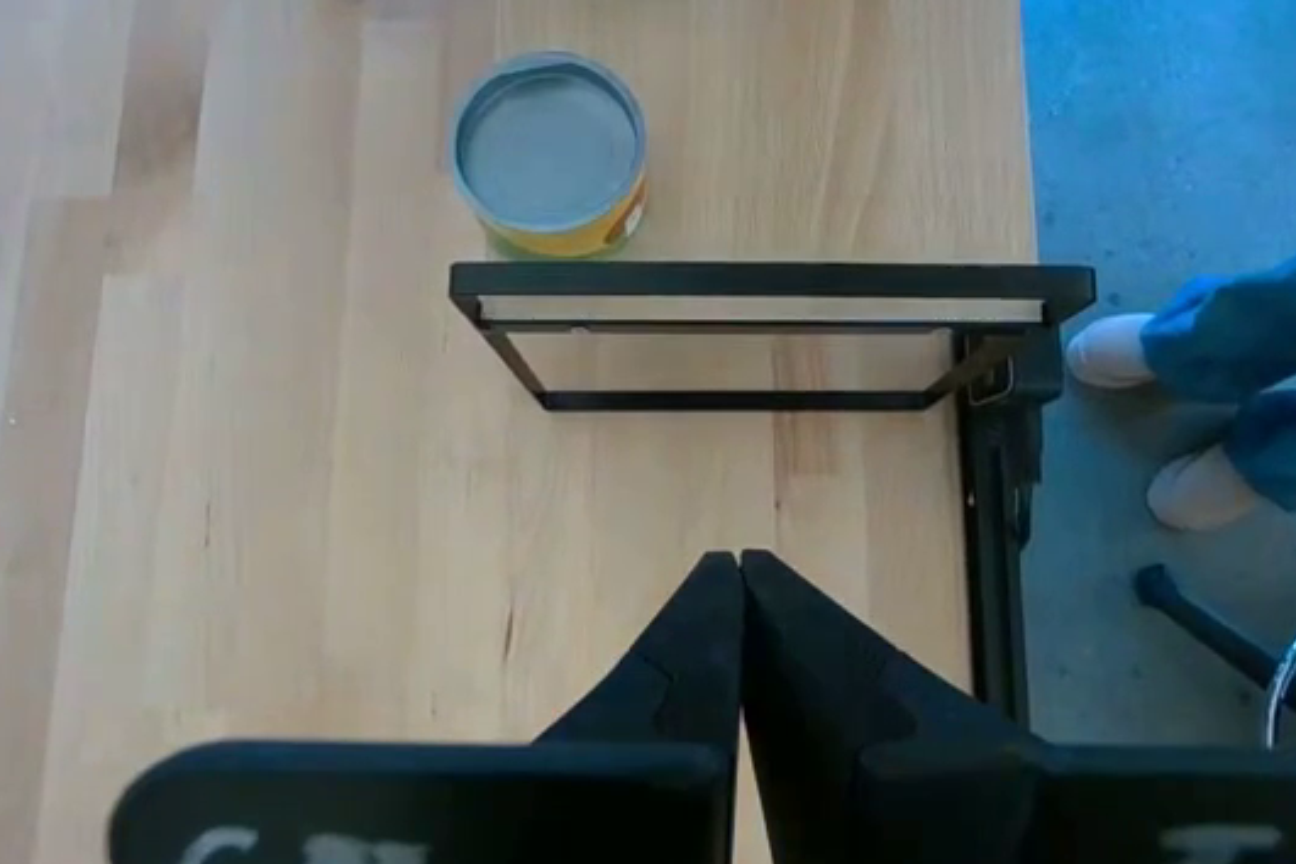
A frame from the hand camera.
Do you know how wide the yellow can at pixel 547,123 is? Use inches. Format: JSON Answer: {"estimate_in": 2.5}
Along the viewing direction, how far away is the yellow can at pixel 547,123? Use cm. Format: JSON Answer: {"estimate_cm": 26.3}
